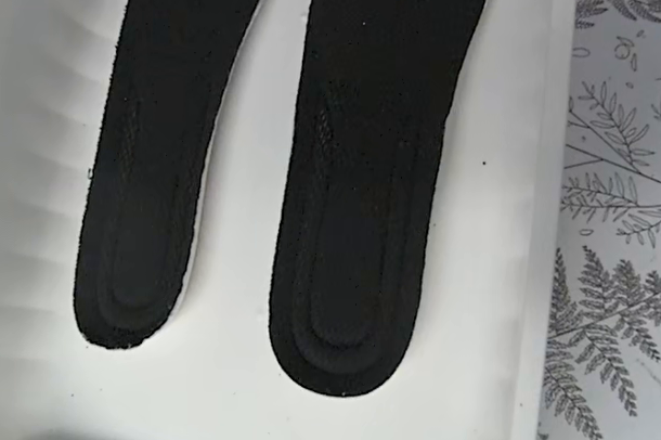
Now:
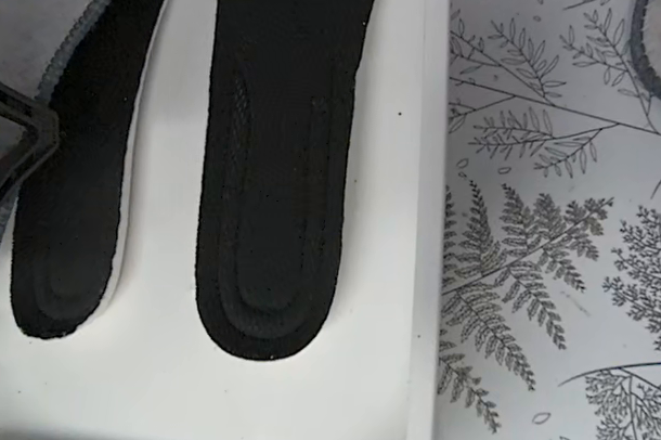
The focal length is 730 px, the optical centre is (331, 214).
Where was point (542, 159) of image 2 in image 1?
[625, 226]
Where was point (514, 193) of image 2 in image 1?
[594, 256]
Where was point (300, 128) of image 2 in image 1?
[385, 167]
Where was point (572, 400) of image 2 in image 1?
out of view
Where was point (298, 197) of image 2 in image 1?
[378, 236]
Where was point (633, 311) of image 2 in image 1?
out of view
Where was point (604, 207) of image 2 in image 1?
out of view
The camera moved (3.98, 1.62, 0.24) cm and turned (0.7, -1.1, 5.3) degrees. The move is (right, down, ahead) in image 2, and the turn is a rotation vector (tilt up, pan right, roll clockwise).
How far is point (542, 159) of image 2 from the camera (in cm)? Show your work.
Same point in image 1: (625, 226)
Lens distortion: small
Corrected for the turn = (625, 226) rotated by (-0.7, 1.1, -5.3) degrees = (642, 207)
Disparity in x = 642 − 542 = 100 px
Pixels from centre = 642 − 331 = 311 px
Depth = (focal length × move right − pixels from centre × move ahead) ÷ disparity = (730 × 3.98 − 311 × 0.24) ÷ 100 = (2905.4 − 74.64) ÷ 100 = 2830.76 ÷ 100 = 28.3 cm
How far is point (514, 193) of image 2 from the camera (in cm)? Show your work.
Same point in image 1: (594, 256)
Lens distortion: small
Corrected for the turn = (594, 256) rotated by (-0.7, 1.1, -5.3) degrees = (613, 240)
Disparity in x = 613 − 514 = 99 px
Pixels from centre = 613 − 331 = 282 px
Depth = (focal length × move right − pixels from centre × move ahead) ÷ disparity = (730 × 3.98 − 282 × 0.24) ÷ 99 = (2905.4 − 67.68) ÷ 99 = 2837.72 ÷ 99 = 28.7 cm
